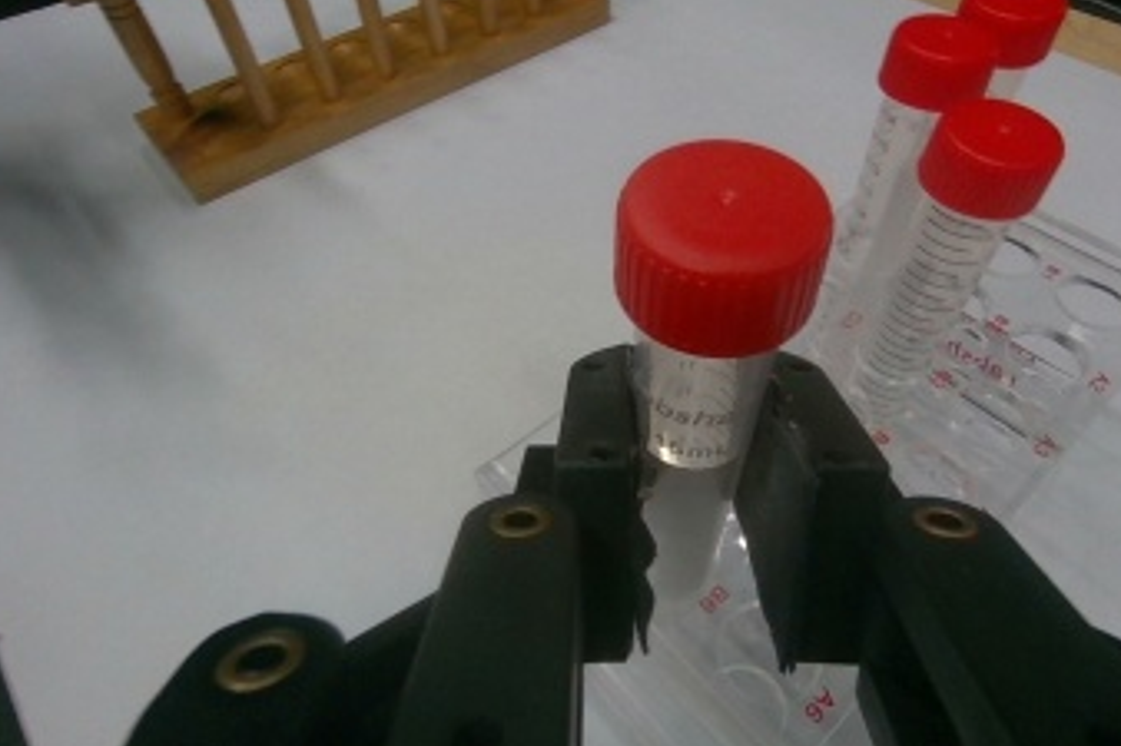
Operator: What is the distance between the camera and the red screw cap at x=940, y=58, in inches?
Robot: Maybe 5.3 inches.
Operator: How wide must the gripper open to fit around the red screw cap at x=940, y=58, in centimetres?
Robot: I'd say 1.9 centimetres.
